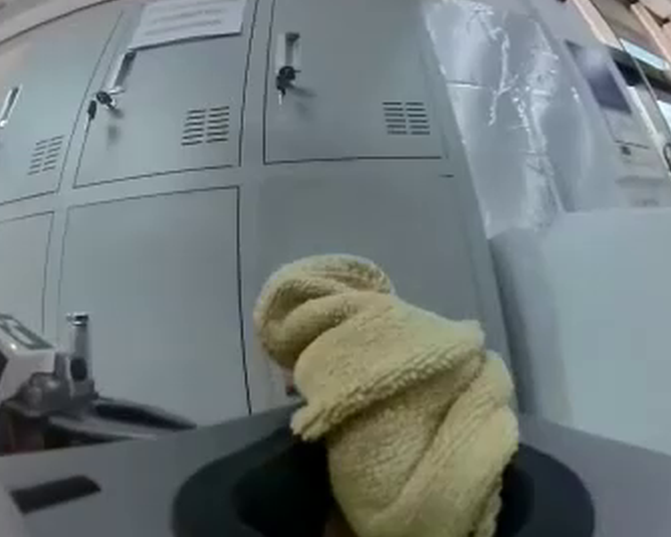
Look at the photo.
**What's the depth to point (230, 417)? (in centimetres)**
It's about 33.1 centimetres away.

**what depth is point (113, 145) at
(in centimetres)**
I'd estimate 39.9 centimetres.

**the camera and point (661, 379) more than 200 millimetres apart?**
yes

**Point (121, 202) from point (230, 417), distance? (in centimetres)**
Around 31.1 centimetres.

